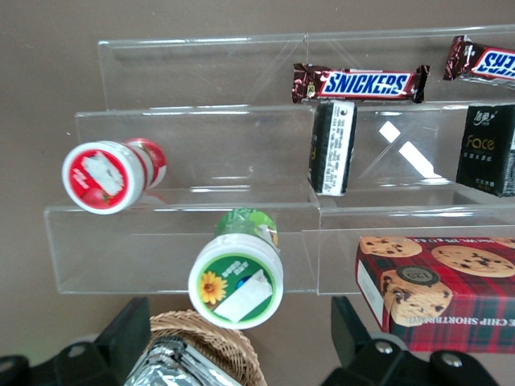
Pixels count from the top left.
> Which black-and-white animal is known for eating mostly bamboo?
The giant panda
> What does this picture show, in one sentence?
It shows a clear tiered display rack holding candy bars, two small canisters and some boxes, with a woven basket below and black gripper parts at the bottom edge.
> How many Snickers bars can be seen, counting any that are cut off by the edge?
Two Snickers bars
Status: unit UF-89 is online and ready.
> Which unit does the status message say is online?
The status message says unit UF-89 is online.
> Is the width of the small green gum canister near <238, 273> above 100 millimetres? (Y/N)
N.
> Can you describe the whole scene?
A clear plastic rack with stepped tiers stands against a plain brownish-grey background and holds packaged snacks, small canisters and dark boxes. A red plaid box with cookies pictured on it sits at the lower right, and a woven basket with a shiny silver package is at the bottom. Two black gripper fingers reach in from the bottom edge.
